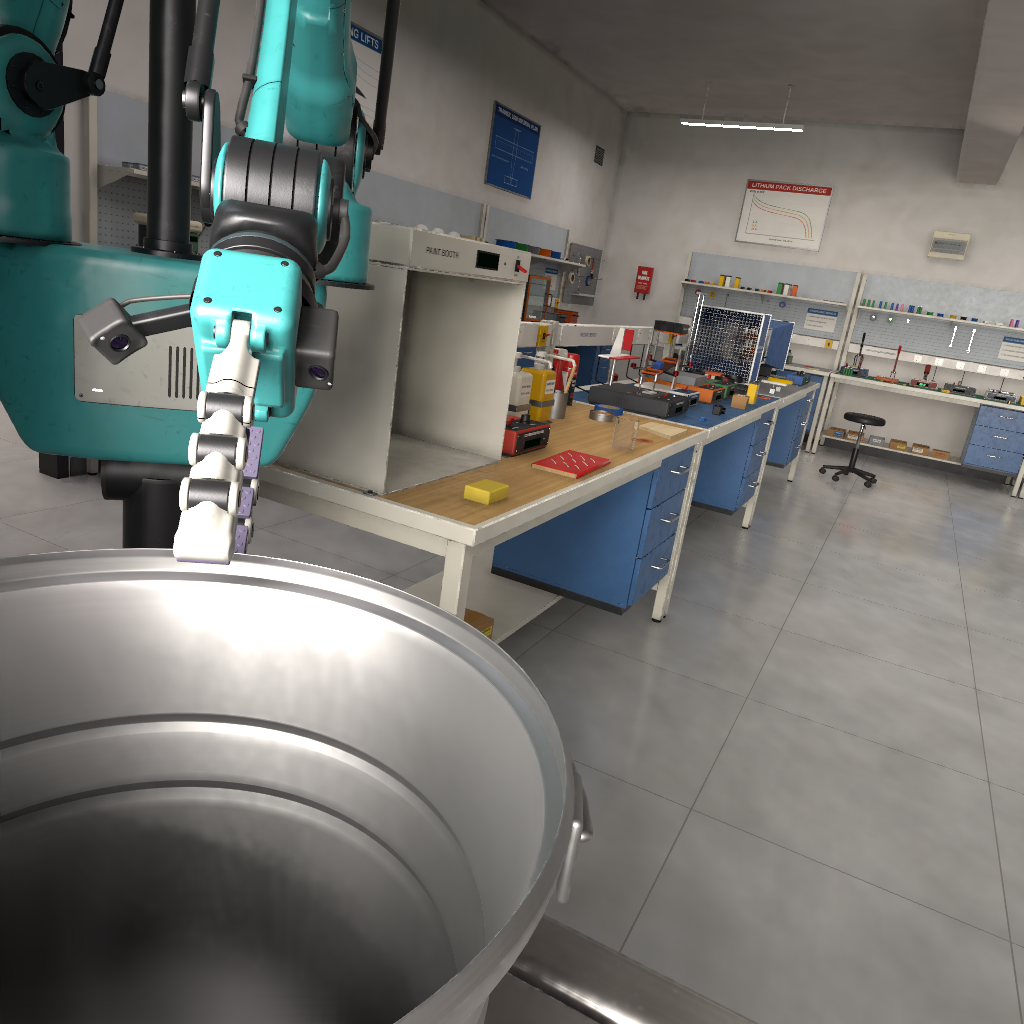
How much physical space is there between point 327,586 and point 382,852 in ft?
0.413

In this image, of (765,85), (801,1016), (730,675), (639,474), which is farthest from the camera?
(765,85)

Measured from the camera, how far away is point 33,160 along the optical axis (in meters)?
0.880

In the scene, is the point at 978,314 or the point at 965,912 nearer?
the point at 965,912

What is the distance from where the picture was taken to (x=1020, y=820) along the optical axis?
7.359 ft

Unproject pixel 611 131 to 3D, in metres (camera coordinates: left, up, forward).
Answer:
(-1.068, 4.083, 8.539)

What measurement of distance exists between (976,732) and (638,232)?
24.195 feet

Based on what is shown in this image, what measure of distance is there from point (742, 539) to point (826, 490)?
2065 millimetres

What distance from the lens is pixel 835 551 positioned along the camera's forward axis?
15.162ft

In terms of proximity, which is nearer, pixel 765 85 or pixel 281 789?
pixel 281 789

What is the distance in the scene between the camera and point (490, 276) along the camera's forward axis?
5.658ft

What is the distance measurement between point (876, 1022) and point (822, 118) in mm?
8281

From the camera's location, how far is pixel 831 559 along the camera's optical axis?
14.607 feet

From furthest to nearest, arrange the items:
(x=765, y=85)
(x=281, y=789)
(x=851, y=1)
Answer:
(x=765, y=85) → (x=851, y=1) → (x=281, y=789)

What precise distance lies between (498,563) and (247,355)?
8.567ft

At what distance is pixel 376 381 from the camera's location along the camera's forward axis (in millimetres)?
1534

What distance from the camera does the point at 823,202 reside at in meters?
8.054

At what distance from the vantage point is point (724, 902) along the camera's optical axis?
69.50 inches

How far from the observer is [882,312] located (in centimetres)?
800.0

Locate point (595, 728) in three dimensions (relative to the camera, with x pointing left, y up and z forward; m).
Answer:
(-0.250, -0.649, 2.384)

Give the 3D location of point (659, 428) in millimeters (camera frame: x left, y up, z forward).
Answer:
(-524, 296, 2825)

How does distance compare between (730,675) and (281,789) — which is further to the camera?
(730,675)

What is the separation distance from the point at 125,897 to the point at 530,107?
295.87 inches
